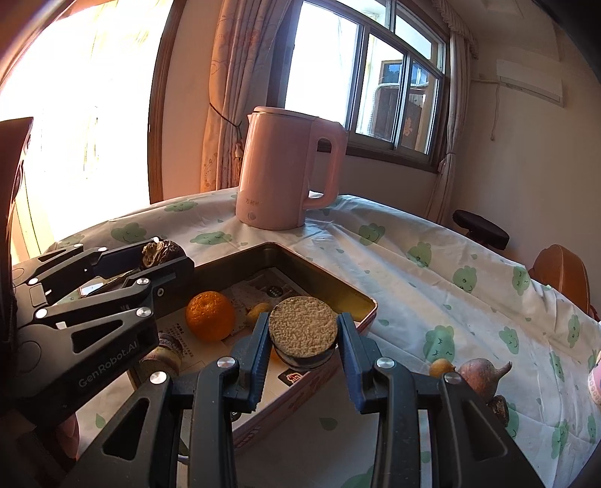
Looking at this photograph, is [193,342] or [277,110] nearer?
[193,342]

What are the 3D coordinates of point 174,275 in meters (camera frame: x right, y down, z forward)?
(-0.077, 0.010, 0.123)

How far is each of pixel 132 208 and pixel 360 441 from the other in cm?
116.6

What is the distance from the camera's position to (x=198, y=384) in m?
0.063

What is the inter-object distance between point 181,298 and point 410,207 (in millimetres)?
2076

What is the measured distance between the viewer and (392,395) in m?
0.058

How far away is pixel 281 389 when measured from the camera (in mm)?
157

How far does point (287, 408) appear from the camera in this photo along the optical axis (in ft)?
0.412

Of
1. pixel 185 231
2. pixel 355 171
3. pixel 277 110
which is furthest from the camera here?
pixel 355 171

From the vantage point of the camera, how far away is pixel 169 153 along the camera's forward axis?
2.639 feet

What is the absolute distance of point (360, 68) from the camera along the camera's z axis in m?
1.067

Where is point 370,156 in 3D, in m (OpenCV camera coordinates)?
(0.449, -0.685, 1.390)

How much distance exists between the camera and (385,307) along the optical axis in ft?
0.854

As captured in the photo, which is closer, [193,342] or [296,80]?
[193,342]

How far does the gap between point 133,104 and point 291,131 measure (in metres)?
0.889

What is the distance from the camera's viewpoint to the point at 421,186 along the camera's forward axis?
1855 millimetres

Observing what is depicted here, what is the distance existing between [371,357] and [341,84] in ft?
5.125

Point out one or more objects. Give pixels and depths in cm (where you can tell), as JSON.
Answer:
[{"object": "small orange fruit", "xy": [441, 366], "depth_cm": 16.5}, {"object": "small yellowish fruit", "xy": [257, 311]}, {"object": "large orange", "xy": [211, 315], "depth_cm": 17.3}]
